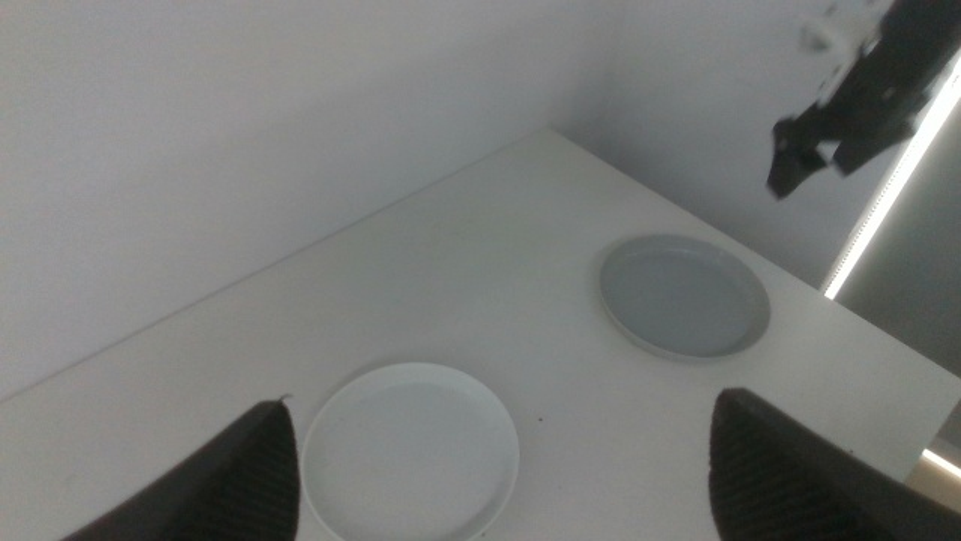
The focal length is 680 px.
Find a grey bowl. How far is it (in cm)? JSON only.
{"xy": [683, 295], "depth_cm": 75.4}
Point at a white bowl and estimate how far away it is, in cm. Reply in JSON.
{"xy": [409, 448], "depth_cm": 61.5}
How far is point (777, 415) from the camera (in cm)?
10.3
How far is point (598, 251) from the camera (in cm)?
80.1
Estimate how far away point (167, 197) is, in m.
0.636
